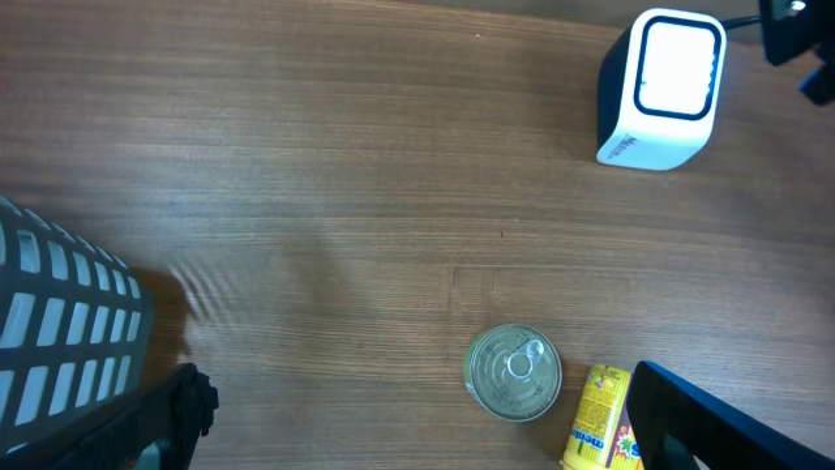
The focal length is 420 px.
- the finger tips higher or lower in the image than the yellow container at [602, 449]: Higher.
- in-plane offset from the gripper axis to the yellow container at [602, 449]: 0.138 m right; 0.208 m down.
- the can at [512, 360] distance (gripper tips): 0.266 m.
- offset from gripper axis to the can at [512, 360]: 0.076 m right; 0.168 m down.
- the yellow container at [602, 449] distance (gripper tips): 0.286 m.
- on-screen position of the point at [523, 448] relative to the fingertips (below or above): Below.
